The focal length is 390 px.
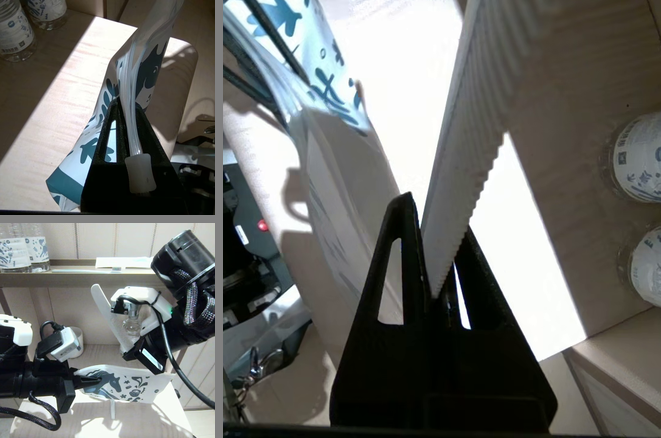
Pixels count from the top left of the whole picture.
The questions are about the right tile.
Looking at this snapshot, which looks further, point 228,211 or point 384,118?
point 228,211

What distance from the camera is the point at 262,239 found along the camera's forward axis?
770 mm

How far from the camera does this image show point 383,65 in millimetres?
302

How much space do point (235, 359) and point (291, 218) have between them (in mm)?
609

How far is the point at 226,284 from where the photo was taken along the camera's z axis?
775mm

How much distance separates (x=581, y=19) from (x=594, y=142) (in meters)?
0.10

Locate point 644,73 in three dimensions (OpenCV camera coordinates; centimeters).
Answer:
(16.5, -12.0, 34.7)

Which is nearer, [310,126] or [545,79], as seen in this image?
[310,126]

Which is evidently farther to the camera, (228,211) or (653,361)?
(228,211)

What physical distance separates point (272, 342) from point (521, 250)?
0.64 m

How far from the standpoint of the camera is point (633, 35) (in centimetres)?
34.2

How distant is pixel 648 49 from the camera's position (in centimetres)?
34.5

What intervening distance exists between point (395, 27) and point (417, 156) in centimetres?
10.1

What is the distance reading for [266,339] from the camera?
0.76 metres

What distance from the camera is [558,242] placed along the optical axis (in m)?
0.34

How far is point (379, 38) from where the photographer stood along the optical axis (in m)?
0.30

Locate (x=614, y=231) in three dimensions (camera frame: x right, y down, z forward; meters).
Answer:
(0.143, 0.010, 0.352)
